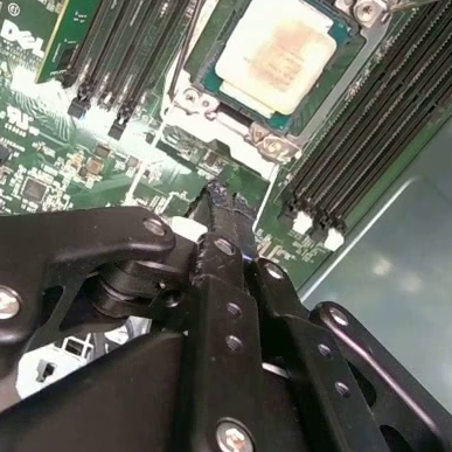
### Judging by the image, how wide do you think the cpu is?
around 4.3 cm

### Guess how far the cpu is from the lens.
around 20.1 cm

